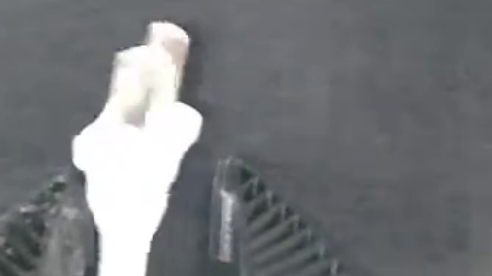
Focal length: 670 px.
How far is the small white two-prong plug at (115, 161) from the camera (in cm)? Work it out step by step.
True span ≈ 1.8 cm
Edges: (72, 146), (173, 182)
Span in pixels = √((173 − 72)² + (182 − 146)²) = 107 px
Depth = focal length × true span / span in pixels = 670 × 1.8 / 107 = 11.3 cm
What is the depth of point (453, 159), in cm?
13.2
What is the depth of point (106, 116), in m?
0.11
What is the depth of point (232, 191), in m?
0.12
